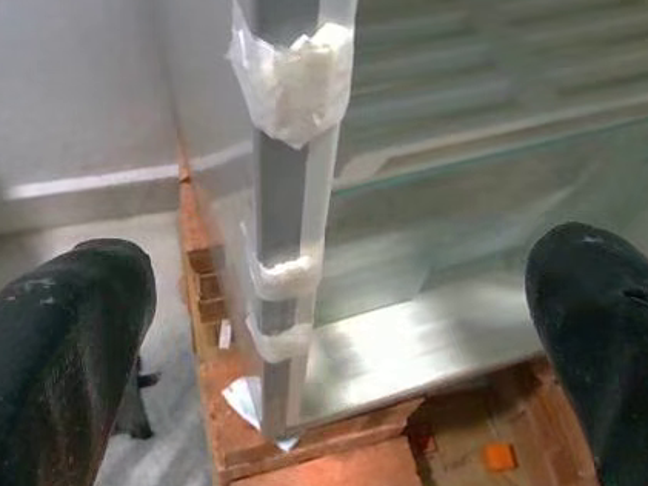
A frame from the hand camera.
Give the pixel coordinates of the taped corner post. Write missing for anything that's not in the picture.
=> (291, 143)
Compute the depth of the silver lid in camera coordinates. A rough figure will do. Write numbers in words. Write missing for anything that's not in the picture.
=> missing
